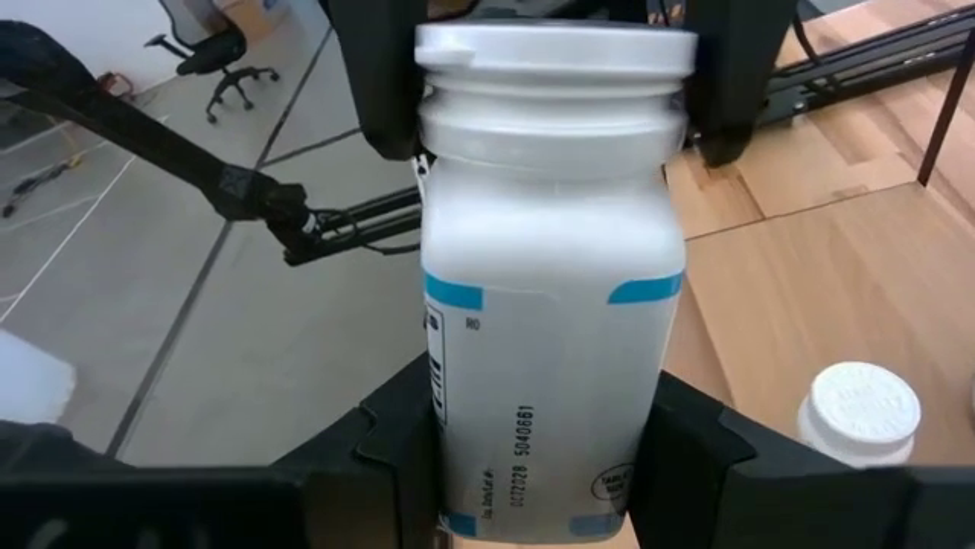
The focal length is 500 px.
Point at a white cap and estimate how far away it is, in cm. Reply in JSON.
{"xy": [861, 404], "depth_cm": 24.1}
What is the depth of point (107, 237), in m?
3.360
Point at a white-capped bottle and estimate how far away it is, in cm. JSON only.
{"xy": [553, 127], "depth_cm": 5.8}
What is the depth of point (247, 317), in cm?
219.4
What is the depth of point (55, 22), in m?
4.083
